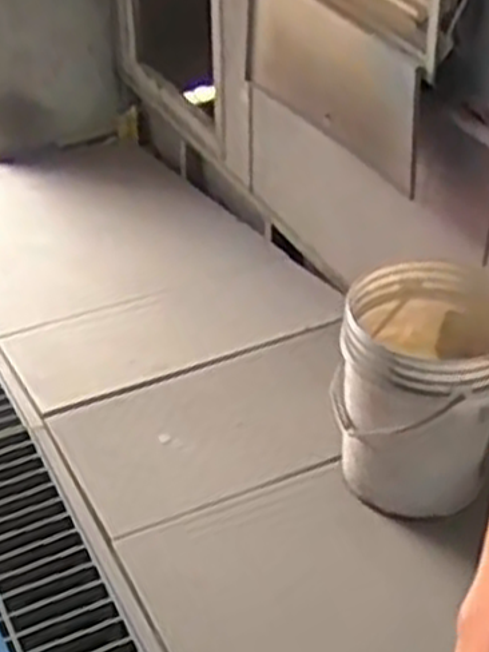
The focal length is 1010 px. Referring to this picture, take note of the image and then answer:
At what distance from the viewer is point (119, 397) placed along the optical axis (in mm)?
2083

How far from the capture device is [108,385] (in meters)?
2.12

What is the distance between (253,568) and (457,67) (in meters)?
0.95

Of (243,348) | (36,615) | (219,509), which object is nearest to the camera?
(36,615)

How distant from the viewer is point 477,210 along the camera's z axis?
2.01 meters

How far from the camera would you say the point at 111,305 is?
2403mm

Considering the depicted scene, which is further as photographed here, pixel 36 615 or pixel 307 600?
pixel 307 600

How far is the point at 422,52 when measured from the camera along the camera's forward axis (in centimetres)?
181.7

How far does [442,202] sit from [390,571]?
724mm

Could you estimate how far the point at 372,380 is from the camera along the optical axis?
63.23 inches

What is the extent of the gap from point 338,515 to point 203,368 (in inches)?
18.09

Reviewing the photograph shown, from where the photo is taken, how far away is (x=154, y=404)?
2065 mm

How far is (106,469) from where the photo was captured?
6.187 ft

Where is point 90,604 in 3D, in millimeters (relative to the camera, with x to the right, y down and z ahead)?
(-256, 462, 1626)

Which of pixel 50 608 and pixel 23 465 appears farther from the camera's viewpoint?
pixel 23 465

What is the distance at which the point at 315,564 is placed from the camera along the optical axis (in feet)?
6.19

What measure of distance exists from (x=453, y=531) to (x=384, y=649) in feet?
1.14

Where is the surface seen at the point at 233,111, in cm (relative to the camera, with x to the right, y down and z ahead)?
(-3.2, -58.3, 284.1)

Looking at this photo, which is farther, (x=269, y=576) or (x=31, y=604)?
(x=269, y=576)

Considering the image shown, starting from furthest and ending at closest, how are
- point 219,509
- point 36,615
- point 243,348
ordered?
point 243,348 > point 219,509 > point 36,615

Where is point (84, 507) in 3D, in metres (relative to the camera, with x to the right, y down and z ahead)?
(-0.291, 0.329, 1.800)

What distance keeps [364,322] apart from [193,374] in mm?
474

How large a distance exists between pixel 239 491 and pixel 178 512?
0.12 meters
